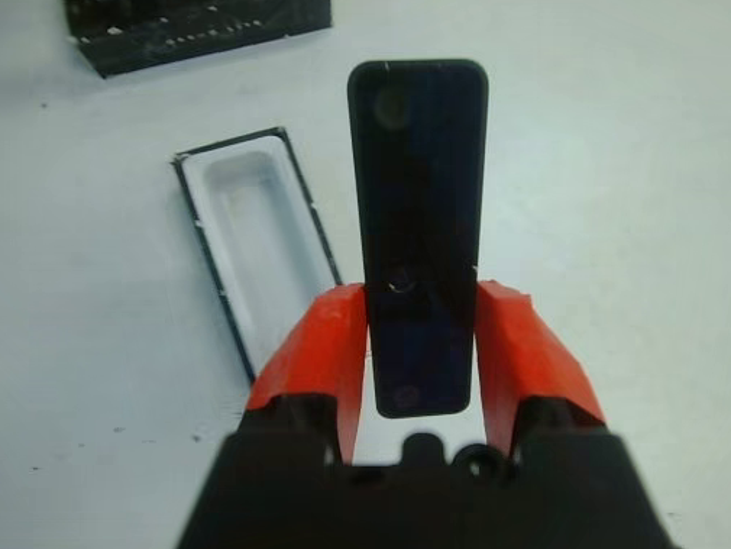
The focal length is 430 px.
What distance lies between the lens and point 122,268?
20.7 cm

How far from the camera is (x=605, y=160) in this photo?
0.23m

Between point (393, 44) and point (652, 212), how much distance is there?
16.2 cm

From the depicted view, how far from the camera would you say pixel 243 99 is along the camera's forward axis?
8.95 inches

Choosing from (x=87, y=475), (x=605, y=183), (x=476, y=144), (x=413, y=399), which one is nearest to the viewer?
(x=476, y=144)

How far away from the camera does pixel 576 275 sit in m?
0.21

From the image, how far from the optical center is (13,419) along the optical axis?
191mm

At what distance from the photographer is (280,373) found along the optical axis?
82mm

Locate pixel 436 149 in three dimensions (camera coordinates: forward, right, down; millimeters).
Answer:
(102, 16, -28)

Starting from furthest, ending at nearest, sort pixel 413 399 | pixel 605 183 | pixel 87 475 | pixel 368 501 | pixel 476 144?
pixel 605 183 → pixel 87 475 → pixel 413 399 → pixel 476 144 → pixel 368 501

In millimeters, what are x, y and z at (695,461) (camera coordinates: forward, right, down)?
(191, 167, 94)

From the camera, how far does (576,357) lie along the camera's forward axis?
0.663 feet

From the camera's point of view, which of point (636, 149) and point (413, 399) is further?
point (636, 149)

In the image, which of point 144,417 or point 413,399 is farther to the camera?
point 144,417

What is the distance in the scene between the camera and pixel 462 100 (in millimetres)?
98

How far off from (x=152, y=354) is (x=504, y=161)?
0.626 feet

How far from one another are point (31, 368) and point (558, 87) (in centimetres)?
28.5

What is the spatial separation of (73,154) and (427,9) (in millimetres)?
187

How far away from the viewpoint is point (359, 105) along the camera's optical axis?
3.93 inches

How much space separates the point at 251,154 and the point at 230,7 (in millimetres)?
66

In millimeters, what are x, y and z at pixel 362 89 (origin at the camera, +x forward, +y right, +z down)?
(99, 0, -39)

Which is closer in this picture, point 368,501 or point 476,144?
point 368,501

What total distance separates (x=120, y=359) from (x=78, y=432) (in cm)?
3.4
